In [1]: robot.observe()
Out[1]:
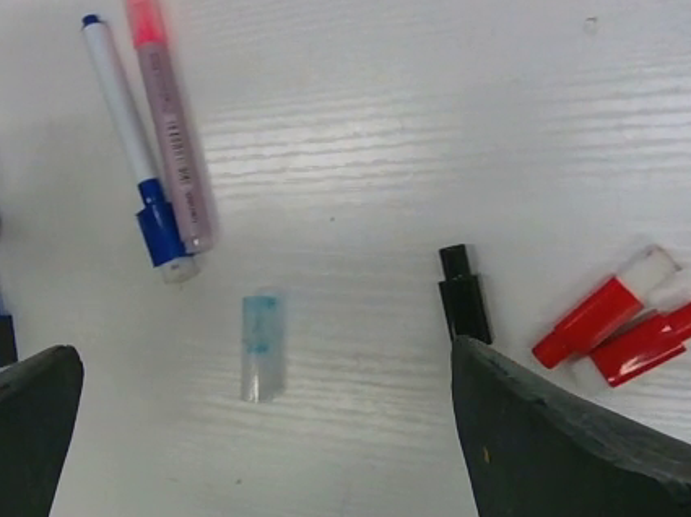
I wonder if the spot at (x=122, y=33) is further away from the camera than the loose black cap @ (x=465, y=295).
yep
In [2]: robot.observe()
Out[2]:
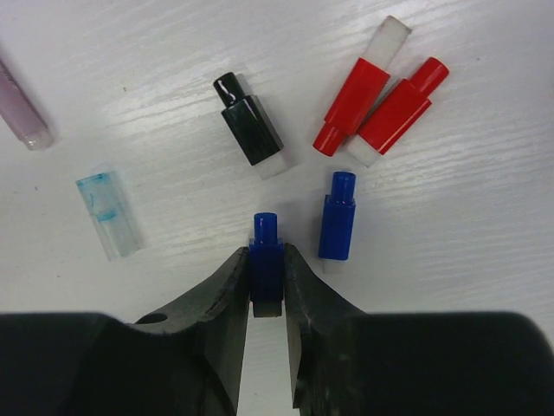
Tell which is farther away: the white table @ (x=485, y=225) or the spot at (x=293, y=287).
The white table @ (x=485, y=225) is further away.
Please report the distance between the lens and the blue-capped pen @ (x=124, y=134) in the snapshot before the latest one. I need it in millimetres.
The blue-capped pen @ (x=124, y=134) in the snapshot before the latest one sits about 245 mm away.
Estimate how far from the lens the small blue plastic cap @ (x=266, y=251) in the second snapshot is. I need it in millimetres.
It's 134 mm away.
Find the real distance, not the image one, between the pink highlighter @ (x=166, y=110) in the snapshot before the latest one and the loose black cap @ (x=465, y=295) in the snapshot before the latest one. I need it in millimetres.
It's about 128 mm.
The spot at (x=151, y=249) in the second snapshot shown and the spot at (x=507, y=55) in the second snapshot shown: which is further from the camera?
That would be the spot at (x=151, y=249) in the second snapshot shown.
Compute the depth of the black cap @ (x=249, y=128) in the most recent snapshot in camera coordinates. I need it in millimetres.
Close to 124 mm.
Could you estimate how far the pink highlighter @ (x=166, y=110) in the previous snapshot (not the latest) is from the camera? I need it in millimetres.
236 mm from the camera.
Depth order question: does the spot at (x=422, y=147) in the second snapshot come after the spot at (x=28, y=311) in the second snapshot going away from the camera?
nope
